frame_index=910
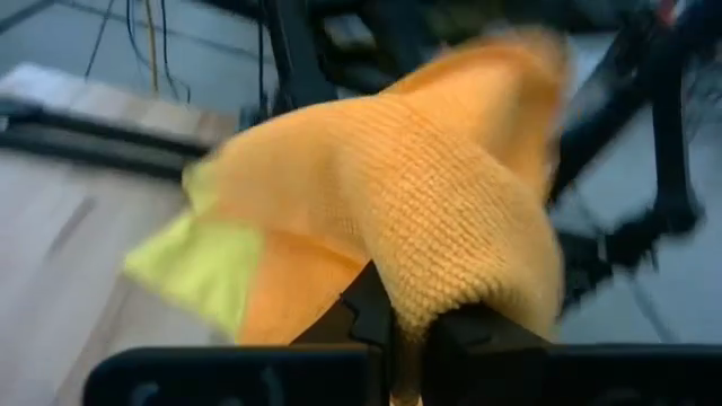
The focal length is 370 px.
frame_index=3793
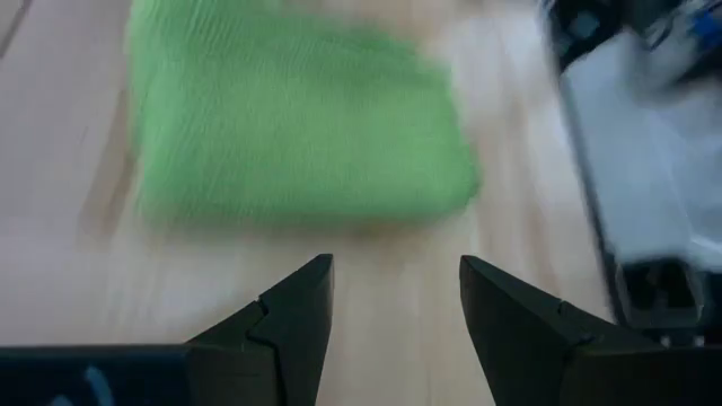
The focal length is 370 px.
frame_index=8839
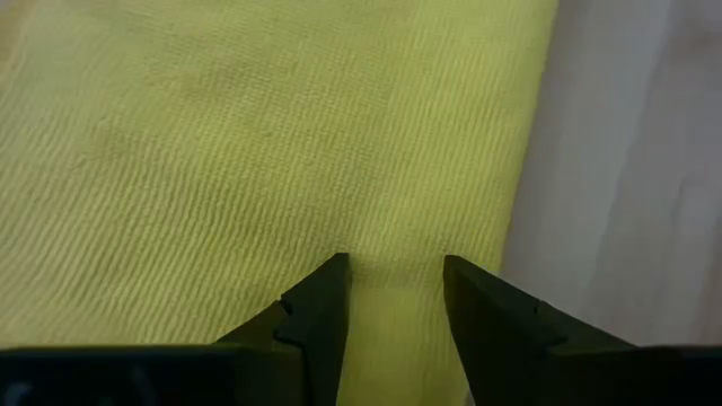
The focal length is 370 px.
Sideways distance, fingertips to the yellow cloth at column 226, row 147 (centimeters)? 5.1 cm left
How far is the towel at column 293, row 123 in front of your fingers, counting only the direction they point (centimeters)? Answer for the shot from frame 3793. Approx. 7.8 cm
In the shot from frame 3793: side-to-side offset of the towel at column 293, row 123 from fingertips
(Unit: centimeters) 4.3 cm left
